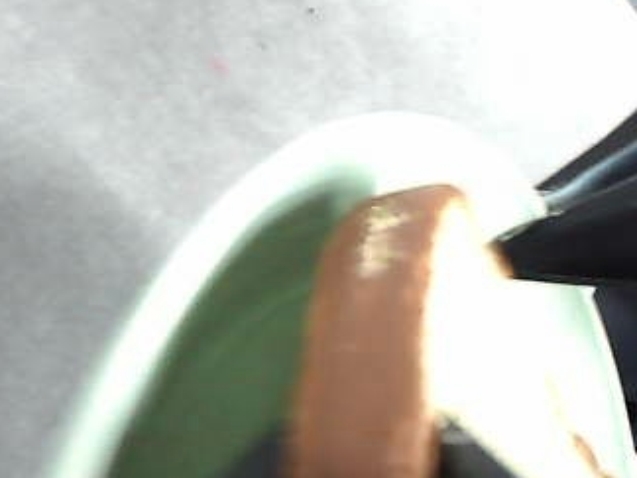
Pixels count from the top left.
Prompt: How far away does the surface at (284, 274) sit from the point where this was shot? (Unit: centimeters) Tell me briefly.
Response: The surface at (284, 274) sits about 20.2cm away.

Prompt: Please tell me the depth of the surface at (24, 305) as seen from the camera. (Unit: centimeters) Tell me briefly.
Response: About 33.9cm from the camera.

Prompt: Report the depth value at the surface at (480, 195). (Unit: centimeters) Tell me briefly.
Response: Roughly 19.8cm from the viewpoint.

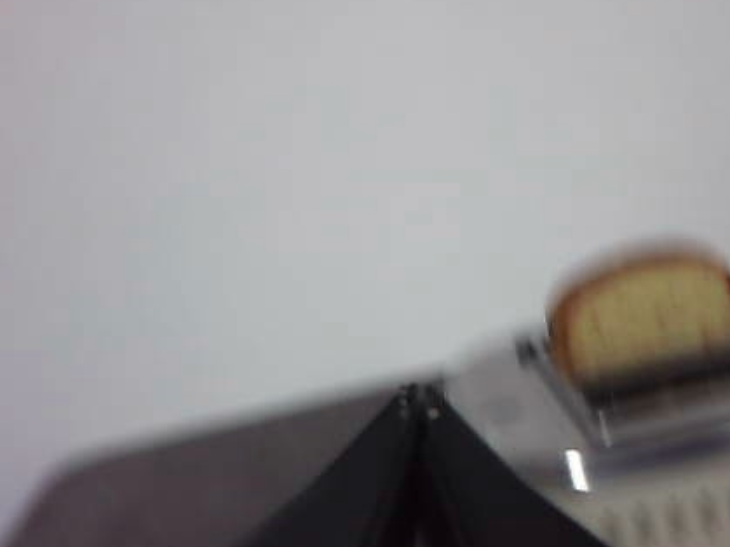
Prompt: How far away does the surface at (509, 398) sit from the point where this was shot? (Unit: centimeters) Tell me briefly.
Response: The surface at (509, 398) sits about 38.6cm away.

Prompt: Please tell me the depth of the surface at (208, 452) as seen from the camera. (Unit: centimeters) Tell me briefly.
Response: About 79.2cm from the camera.

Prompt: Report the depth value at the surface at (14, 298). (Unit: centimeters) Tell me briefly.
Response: Roughly 82.6cm from the viewpoint.

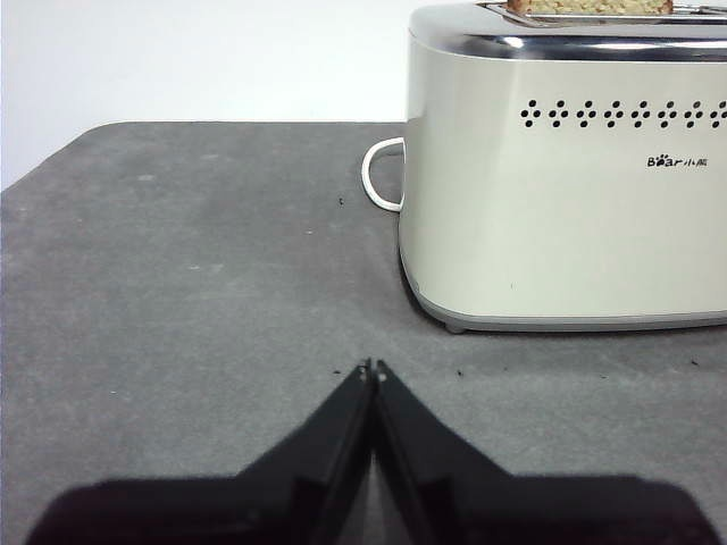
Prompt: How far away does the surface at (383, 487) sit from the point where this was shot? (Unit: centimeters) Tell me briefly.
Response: The surface at (383, 487) sits about 10.9cm away.

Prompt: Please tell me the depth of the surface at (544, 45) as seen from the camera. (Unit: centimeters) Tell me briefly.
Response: About 24.1cm from the camera.

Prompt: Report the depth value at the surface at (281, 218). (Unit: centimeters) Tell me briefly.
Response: Roughly 48.5cm from the viewpoint.

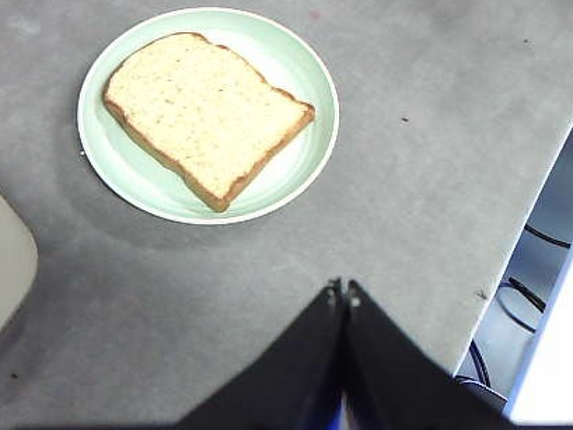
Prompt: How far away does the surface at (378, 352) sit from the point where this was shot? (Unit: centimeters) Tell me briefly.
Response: The surface at (378, 352) sits about 9.9cm away.

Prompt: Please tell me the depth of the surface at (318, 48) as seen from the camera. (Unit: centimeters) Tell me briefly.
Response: About 55.9cm from the camera.

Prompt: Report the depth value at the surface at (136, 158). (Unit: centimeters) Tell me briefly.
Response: Roughly 50.3cm from the viewpoint.

